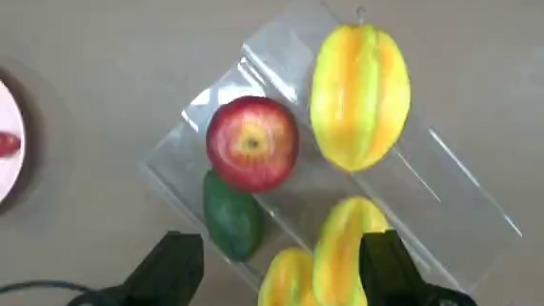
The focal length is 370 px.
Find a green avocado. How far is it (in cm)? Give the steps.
Position in the image: (231, 214)
Endpoints: (203, 190), (259, 246)
Size in the image = √((259 - 203)² + (246 - 190)²) = 79 px
Physical size ≈ 8.0 cm
Depth = focal length × physical size / size in the image = 370 × 8.0 / 79 = 37.5 cm
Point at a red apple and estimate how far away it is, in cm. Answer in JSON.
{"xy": [252, 144], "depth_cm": 28.1}
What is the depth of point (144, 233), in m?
0.43
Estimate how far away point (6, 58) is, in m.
0.40
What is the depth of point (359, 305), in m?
0.31
